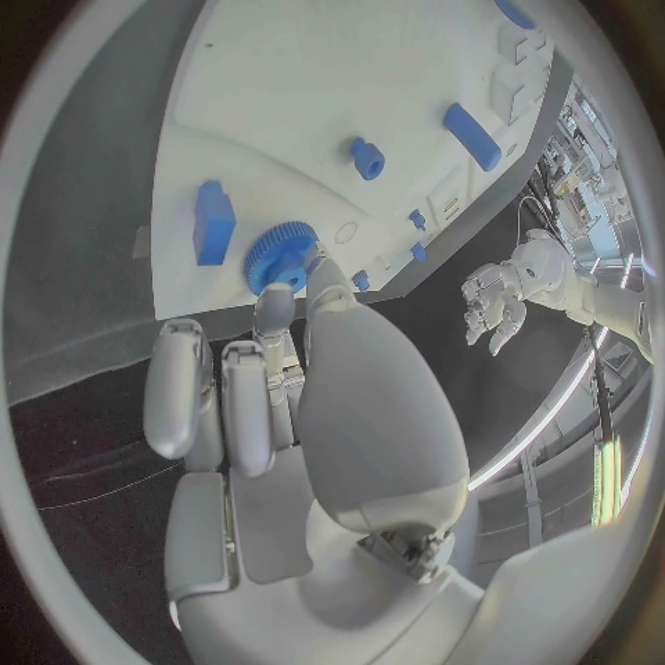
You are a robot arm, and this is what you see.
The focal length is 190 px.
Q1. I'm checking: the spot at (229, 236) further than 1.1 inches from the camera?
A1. yes

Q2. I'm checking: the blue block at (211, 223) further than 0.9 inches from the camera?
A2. yes

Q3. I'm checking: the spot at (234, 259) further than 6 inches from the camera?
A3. no

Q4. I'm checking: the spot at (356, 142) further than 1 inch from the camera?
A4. yes

